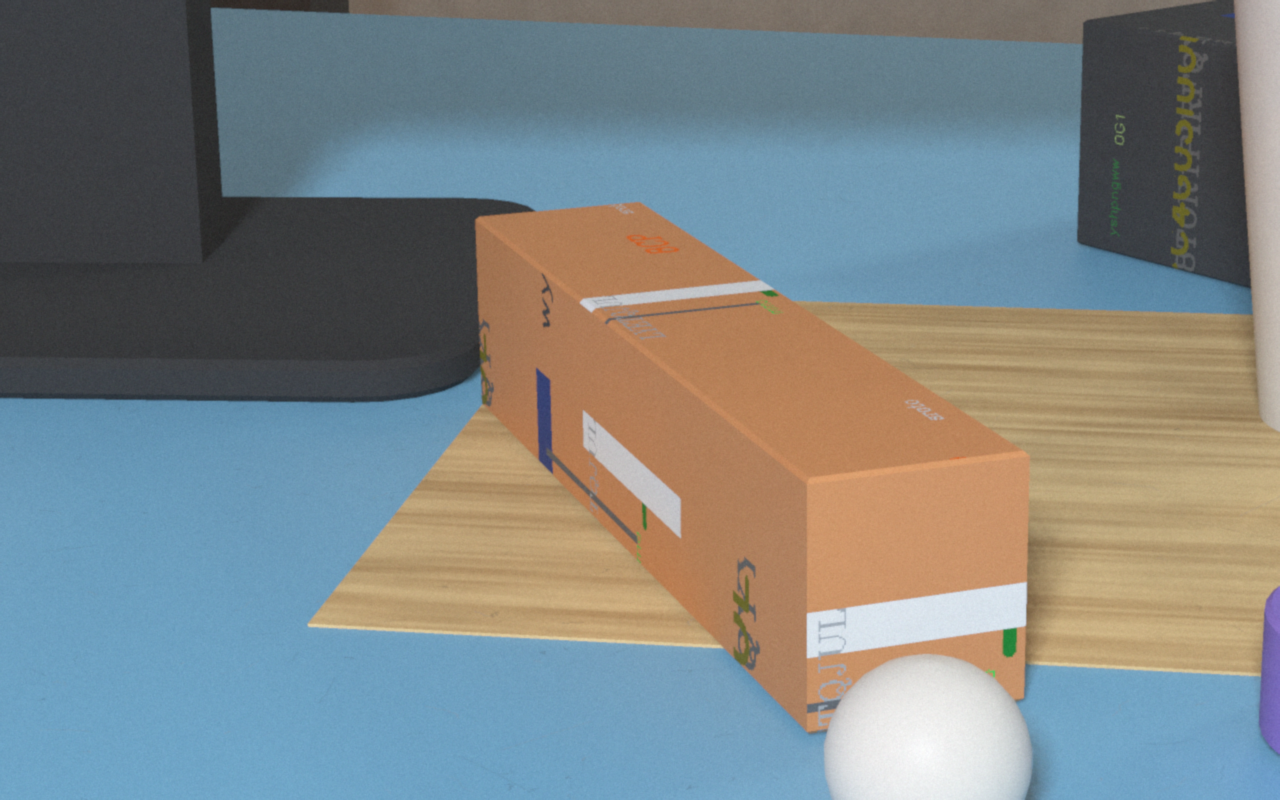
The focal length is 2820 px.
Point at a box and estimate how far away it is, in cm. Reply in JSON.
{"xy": [753, 455], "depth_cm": 46.9}
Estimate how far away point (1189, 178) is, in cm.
73.5
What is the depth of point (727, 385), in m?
0.50
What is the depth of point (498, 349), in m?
0.62
